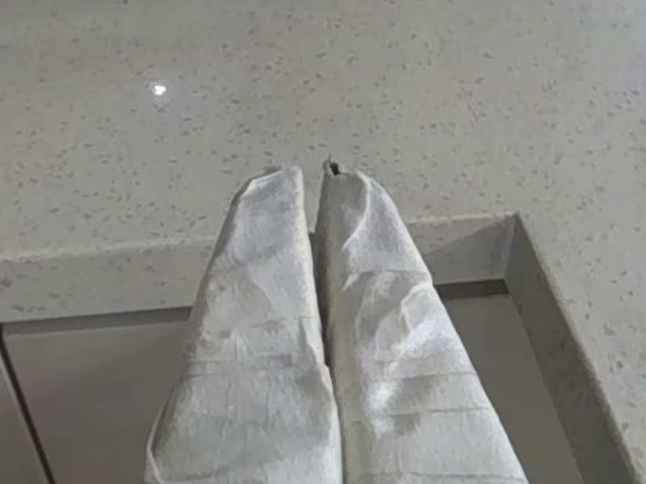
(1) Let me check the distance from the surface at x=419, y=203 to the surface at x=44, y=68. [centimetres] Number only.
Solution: 19.6
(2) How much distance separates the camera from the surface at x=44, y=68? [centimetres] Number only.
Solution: 40.9
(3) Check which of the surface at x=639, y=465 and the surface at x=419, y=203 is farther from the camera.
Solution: surface at x=419, y=203
